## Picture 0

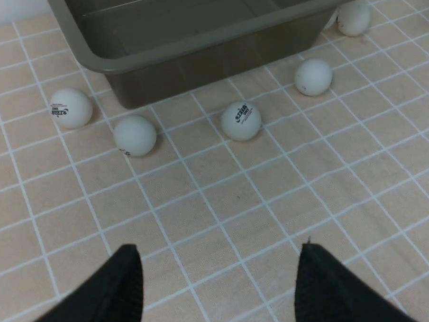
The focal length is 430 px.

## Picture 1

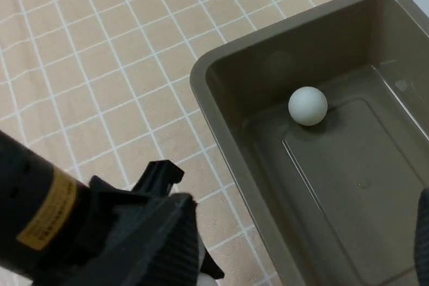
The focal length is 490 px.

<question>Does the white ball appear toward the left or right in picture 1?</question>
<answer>right</answer>
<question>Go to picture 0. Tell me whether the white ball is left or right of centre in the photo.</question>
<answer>left</answer>
